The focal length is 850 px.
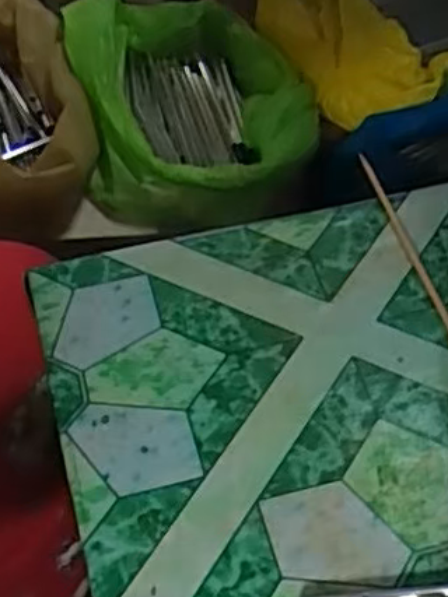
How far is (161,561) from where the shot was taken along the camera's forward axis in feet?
1.027

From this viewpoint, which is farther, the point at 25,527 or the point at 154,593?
the point at 25,527

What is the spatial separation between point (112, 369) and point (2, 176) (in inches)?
9.94

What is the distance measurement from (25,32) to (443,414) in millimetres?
504

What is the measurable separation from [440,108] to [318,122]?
0.089 meters

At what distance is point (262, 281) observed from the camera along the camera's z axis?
1.300 feet

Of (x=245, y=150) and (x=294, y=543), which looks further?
(x=245, y=150)

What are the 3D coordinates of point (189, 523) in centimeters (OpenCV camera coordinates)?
(-1.3, 8.7, 32.3)

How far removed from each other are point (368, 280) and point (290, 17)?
1.193 feet

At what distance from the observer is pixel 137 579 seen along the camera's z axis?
1.010 feet

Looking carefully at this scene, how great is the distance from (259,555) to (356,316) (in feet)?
0.394

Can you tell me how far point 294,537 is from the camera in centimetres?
32.0

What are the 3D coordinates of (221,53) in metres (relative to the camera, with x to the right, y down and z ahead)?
(-0.002, -0.206, 0.729)

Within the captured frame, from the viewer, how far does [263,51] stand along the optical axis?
25.67 inches

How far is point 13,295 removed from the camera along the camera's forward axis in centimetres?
47.0

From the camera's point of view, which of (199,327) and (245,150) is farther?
(245,150)

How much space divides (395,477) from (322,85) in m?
0.386

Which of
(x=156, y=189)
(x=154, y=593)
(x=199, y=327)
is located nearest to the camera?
(x=154, y=593)

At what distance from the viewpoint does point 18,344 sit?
0.457 meters

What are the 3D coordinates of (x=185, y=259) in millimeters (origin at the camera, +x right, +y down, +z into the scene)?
(-18, -18, 403)

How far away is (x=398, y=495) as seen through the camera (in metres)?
0.330

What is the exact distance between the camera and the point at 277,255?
406mm

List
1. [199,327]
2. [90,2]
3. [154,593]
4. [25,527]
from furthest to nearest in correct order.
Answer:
[90,2]
[25,527]
[199,327]
[154,593]
